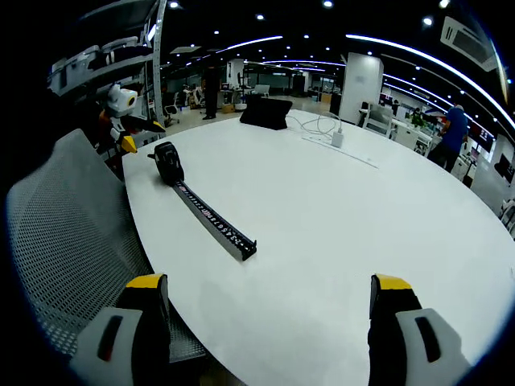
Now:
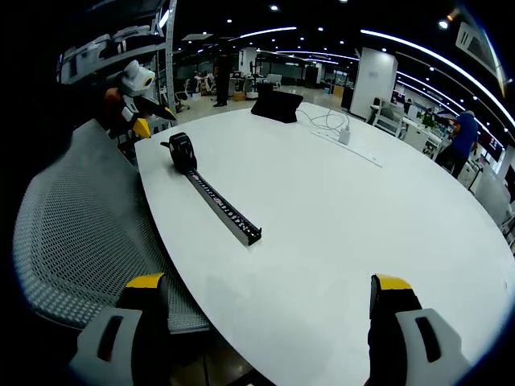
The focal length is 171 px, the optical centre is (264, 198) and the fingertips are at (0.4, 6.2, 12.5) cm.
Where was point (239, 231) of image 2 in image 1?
[231, 245]
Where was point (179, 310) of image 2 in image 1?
[175, 338]
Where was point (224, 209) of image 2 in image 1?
[214, 221]
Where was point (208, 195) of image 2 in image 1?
[196, 206]
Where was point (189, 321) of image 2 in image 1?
[186, 348]
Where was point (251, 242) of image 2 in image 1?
[245, 257]
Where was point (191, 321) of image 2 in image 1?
[188, 348]
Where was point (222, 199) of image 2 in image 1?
[211, 211]
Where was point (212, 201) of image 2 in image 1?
[201, 213]
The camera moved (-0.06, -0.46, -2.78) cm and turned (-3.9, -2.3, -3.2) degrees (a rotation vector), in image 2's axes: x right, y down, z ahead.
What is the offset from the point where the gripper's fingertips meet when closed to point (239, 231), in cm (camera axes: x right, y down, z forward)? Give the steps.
In image 1: (231, 245)
Lens distortion: small
With the camera's turn undone = (231, 245) rotated by (3.9, 2.3, 3.2) degrees = (236, 231)
Shift in x = 236 - 239 = -3 px, too small to triangulate
Depth ≈ 24.9 cm
Right of the camera = (x - centre x) · depth / focal length = (239 - 264) · 24.9 / 171 = -3.6 cm
Down from the camera = (y - centre y) · depth / focal length = (231 - 198) · 24.9 / 171 = 4.8 cm
Offset = (right, down, depth) - fingertips = (-3.6, 4.8, 24.9) - (0.4, 6.2, 12.5) = (-4.0, -1.4, 12.4) cm
If I closed now, would that point be between the fingertips? no
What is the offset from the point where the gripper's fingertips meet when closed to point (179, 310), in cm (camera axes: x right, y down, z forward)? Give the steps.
In image 1: (175, 338)
Lens distortion: too large to triangulate
Depth ≈ 15.3 cm
Right of the camera ≈ -10.1 cm
Down from the camera ≈ 13.4 cm
Offset = (right, down, depth) - fingertips = (-10.1, 13.4, 15.3) - (0.4, 6.2, 12.5) = (-10.5, 7.2, 2.8) cm
If I closed now, would that point be between the fingertips? no
